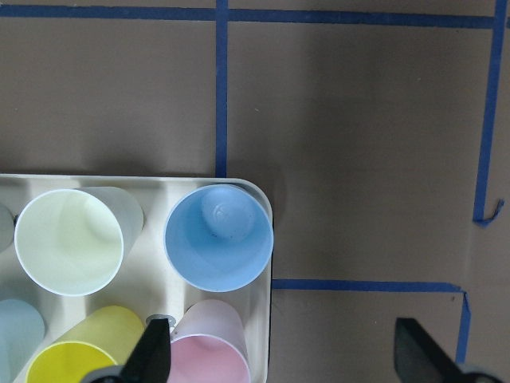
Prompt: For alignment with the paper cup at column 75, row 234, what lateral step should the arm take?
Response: left 16.8 cm

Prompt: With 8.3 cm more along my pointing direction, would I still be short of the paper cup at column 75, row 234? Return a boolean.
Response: true

